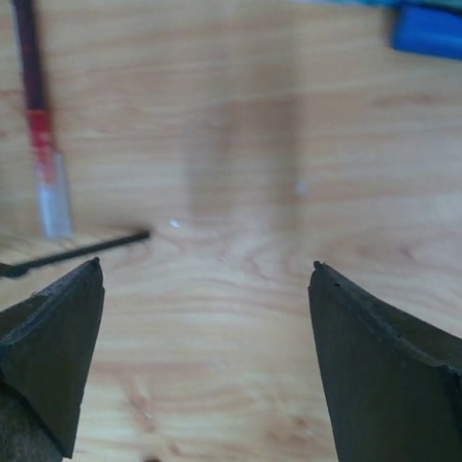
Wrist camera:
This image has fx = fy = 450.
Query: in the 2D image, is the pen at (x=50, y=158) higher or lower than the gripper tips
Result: In the 2D image, the pen at (x=50, y=158) appears higher than the gripper tips.
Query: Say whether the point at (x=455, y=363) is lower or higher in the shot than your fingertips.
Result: In the shot, the point at (x=455, y=363) appears lower than the fingertips.
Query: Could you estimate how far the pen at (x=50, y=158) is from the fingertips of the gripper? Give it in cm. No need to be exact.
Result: I estimate 12 cm.
